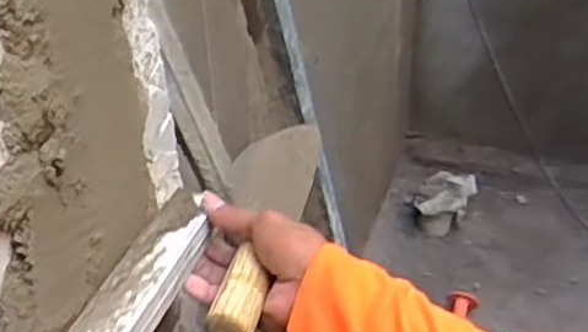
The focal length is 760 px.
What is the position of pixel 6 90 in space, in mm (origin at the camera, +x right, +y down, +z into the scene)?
(-162, -42, 411)

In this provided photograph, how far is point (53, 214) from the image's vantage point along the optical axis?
47.0cm

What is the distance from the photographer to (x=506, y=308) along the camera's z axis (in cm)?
196.9

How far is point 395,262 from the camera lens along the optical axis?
81.02 inches

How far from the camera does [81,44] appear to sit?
0.469m

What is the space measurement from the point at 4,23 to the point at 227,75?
22.57 inches

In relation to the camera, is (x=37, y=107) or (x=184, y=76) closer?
(x=37, y=107)

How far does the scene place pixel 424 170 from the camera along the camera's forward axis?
2.453 m

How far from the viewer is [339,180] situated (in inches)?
73.73

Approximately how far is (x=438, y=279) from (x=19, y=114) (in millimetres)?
1745

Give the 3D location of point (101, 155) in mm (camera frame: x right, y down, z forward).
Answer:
(-136, -7, 522)

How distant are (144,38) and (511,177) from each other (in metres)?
1.941

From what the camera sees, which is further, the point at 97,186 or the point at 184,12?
the point at 184,12

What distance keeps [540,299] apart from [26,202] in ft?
5.785

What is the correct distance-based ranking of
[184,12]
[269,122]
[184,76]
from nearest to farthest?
[184,76] → [184,12] → [269,122]

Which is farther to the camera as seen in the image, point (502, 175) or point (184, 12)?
point (502, 175)

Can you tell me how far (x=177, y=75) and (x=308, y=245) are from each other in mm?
223

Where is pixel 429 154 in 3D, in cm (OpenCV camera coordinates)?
(42.5, -3.9, 246.7)

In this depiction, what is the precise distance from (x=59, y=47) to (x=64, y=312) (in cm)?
18.1

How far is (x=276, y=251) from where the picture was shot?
1.802ft

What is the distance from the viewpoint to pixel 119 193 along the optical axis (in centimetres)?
55.3

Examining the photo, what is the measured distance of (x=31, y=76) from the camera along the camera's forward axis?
0.425 m

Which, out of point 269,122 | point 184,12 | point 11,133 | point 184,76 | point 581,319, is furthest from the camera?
point 581,319
